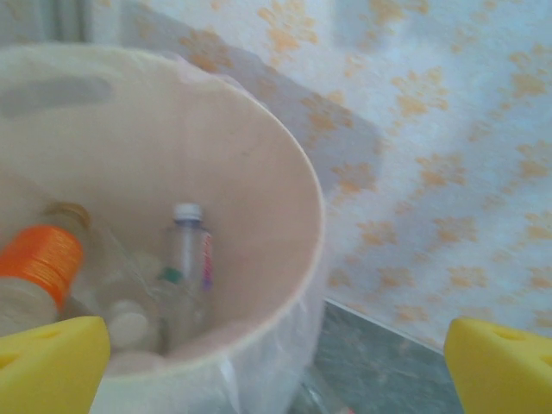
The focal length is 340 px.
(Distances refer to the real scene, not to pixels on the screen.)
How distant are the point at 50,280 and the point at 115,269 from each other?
76 mm

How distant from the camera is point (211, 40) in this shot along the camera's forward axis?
1.137 feet

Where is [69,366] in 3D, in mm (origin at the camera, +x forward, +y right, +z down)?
(78, -47, 37)

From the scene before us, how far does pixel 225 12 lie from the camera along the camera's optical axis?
0.325 m

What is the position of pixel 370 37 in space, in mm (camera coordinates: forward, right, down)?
(305, 89, -154)

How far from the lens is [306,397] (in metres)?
0.444

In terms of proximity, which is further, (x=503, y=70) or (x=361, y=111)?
(x=361, y=111)

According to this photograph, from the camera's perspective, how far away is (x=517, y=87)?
299 millimetres

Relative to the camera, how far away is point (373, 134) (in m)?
0.367

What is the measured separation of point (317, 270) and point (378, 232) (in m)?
0.274

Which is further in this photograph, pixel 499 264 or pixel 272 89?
pixel 499 264

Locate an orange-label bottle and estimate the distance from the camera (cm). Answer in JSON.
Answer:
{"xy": [43, 259], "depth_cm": 25.7}

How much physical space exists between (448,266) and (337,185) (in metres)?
0.197

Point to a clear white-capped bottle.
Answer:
[185,259]

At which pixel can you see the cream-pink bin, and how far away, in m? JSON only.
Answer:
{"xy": [284, 173], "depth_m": 0.291}

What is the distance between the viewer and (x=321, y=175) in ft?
1.385

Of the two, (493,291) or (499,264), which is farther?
(493,291)

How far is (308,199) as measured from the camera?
0.259 m

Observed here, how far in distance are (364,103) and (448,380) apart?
1.556 ft

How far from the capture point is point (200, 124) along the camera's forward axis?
1.084 ft
